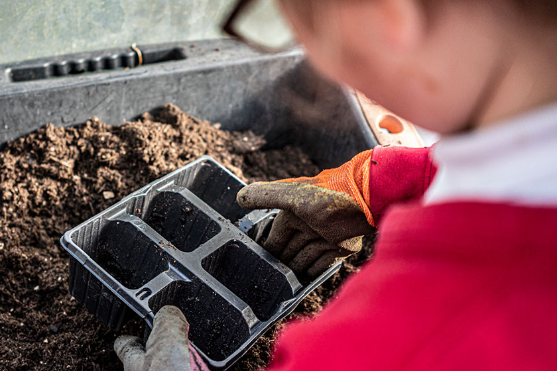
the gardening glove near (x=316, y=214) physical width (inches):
3.5
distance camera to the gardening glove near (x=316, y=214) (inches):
30.7
